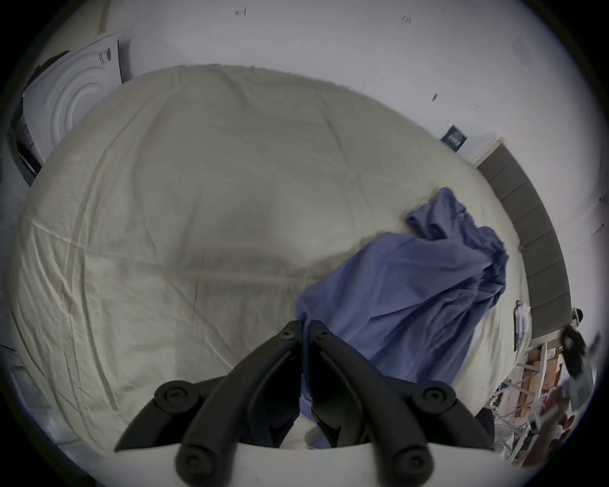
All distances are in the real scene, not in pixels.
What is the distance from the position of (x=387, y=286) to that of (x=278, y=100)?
0.44 m

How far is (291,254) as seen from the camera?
18.5 cm

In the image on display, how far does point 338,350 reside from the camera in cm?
6.9

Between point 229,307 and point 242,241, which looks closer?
point 229,307

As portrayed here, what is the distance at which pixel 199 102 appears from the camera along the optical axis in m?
0.27

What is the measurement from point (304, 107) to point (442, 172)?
447 millimetres

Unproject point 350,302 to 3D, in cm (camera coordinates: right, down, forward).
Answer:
(4.2, 5.3, 15.4)

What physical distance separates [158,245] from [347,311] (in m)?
0.20

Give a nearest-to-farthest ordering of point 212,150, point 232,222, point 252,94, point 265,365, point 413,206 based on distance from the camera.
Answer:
point 265,365
point 232,222
point 212,150
point 413,206
point 252,94

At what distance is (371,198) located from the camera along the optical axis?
0.26m

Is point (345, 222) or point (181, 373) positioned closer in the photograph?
point (181, 373)

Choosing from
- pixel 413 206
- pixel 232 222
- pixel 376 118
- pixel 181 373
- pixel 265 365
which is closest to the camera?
pixel 265 365

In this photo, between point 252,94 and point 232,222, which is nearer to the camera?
point 232,222

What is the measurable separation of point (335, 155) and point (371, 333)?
0.884 feet

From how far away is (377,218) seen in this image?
0.24 meters

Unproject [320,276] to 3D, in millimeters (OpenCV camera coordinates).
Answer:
(16, 33, 184)

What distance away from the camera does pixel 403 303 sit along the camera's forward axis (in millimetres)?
181

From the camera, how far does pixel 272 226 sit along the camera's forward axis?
192 mm

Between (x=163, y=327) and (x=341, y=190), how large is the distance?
0.27 m

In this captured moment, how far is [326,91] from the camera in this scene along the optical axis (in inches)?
18.36

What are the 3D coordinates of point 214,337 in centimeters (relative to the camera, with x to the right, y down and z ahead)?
(-8.0, 8.3, 13.2)

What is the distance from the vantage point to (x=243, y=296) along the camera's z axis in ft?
0.51

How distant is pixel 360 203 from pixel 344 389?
0.23m
